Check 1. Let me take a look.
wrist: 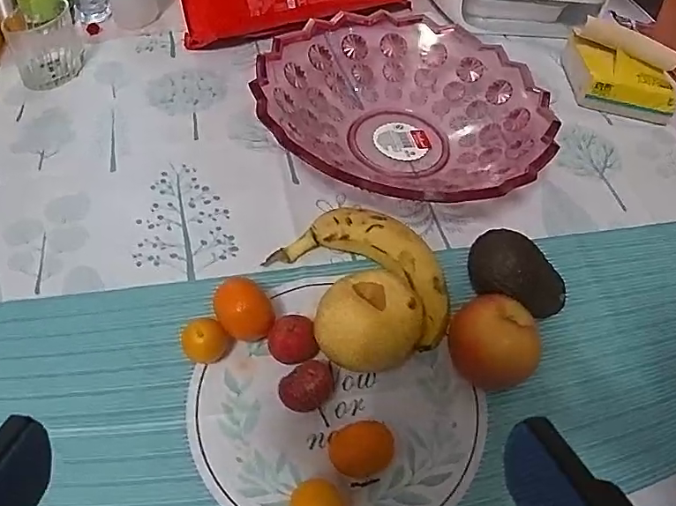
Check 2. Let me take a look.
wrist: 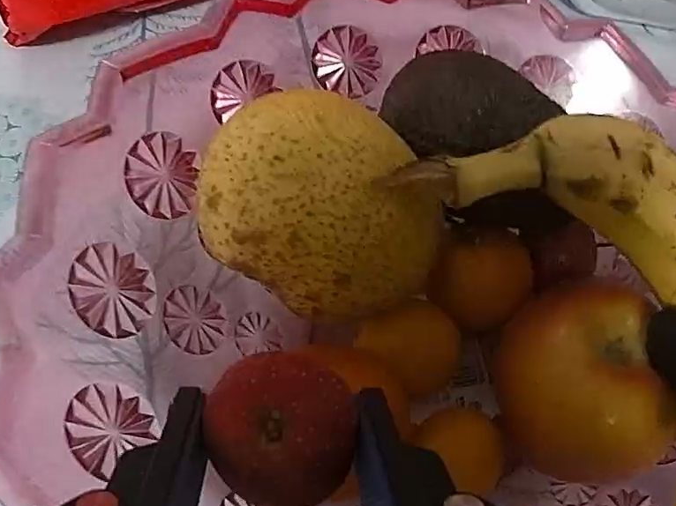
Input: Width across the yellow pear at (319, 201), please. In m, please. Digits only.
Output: 0.071
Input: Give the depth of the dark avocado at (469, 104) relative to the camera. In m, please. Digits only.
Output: 0.153
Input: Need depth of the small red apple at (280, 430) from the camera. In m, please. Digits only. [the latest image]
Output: 0.100
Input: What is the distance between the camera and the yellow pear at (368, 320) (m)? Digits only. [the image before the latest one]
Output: 0.328
